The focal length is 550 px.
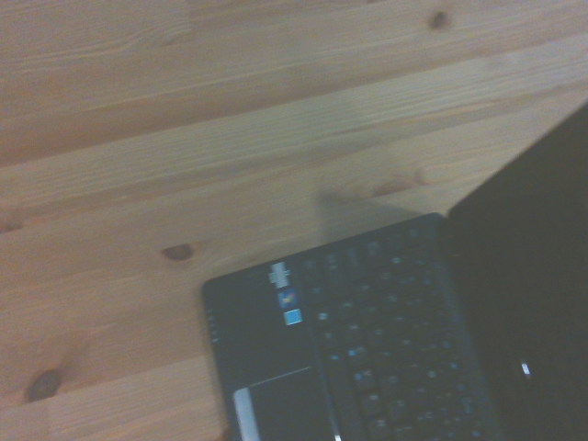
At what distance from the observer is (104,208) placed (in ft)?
1.53

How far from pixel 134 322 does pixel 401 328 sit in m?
0.21

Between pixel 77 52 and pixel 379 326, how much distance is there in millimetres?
359

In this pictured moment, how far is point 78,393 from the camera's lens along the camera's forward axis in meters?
0.43

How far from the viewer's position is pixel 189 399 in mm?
428

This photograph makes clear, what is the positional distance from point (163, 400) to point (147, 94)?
26.2 centimetres

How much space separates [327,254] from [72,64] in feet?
0.94

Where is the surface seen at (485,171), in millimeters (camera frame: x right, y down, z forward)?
(166, -48, 478)

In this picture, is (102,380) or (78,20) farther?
(78,20)

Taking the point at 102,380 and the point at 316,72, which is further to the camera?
the point at 316,72

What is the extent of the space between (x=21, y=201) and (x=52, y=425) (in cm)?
18.3

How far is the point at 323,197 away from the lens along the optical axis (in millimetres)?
472

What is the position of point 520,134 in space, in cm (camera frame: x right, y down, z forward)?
(19.9, -8.1, 48.8)

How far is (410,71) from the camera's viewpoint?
0.51 m

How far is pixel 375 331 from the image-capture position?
1.397 ft

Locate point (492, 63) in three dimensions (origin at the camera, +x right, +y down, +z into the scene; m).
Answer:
(0.182, -0.148, 0.508)

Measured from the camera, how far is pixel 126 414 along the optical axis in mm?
425

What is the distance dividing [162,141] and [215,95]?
0.207ft

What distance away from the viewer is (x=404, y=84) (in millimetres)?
501

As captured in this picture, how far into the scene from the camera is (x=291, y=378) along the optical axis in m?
0.41
